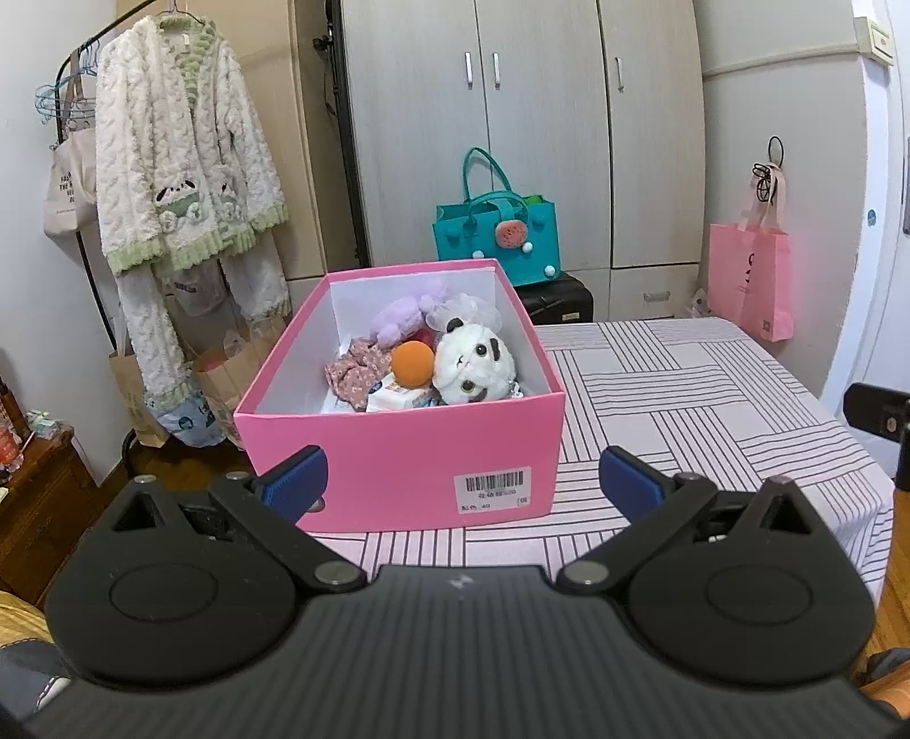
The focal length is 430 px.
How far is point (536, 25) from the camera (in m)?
0.887
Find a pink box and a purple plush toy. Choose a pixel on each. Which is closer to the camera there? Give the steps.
Pink box: at (402, 470), depth ≈ 25.7 cm
Purple plush toy: at (399, 319), depth ≈ 43.3 cm
Compare the depths: 25.7 < 43.3
Answer: pink box
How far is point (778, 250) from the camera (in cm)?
75.9
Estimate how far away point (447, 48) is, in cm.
91.1
